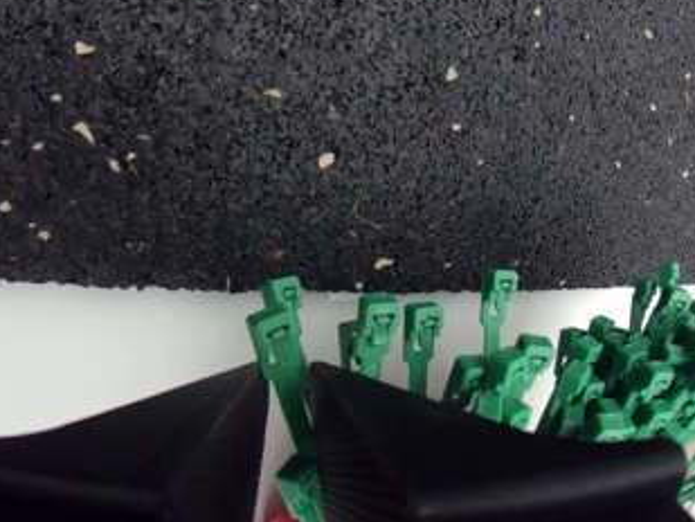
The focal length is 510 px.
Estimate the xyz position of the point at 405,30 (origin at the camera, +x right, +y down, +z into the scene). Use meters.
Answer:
(0.018, -0.064, 0.133)

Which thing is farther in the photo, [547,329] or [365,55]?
[547,329]

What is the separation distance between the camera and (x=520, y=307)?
195mm

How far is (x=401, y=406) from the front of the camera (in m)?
0.074

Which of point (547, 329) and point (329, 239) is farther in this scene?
point (547, 329)

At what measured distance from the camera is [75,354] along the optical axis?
13.6cm

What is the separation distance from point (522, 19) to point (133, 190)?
130 millimetres

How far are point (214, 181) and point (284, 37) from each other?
42 mm

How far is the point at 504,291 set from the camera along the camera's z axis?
127 millimetres

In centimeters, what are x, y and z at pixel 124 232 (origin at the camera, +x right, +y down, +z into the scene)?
(-5.8, -0.7, 12.4)

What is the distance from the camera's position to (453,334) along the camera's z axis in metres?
0.185

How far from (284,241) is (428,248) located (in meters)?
0.048

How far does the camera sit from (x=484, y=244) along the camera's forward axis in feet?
0.564

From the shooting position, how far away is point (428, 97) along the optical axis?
143 millimetres

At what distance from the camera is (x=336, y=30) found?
0.126m

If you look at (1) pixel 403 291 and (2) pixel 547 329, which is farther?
(2) pixel 547 329

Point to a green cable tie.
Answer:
(277, 336)

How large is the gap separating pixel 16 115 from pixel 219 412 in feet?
0.298
